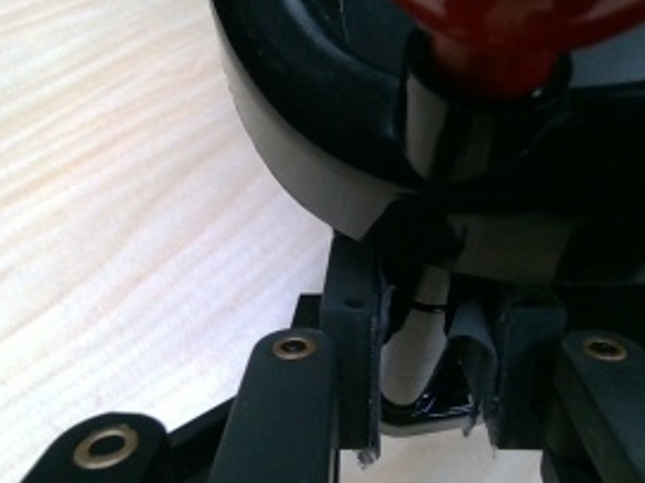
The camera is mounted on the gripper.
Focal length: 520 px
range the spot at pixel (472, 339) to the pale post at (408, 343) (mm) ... 16
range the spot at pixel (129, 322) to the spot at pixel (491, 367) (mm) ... 124
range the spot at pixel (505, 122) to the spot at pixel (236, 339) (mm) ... 125
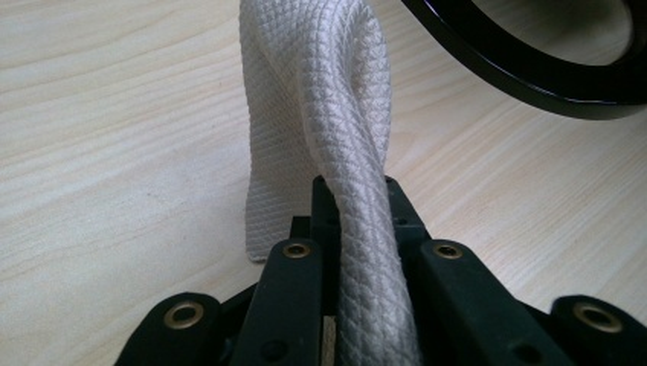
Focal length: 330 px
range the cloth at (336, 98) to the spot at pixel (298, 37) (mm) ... 21
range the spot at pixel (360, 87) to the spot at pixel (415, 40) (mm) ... 158
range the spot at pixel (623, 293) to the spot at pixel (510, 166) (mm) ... 95
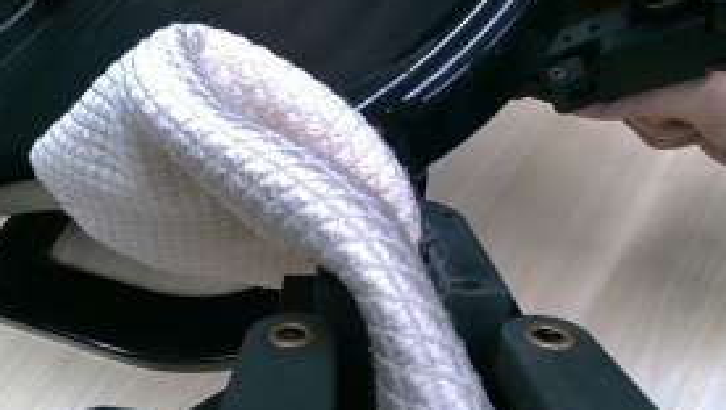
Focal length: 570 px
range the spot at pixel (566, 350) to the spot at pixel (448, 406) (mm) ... 17
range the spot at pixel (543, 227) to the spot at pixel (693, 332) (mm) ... 99
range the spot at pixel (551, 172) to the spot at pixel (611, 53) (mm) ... 192
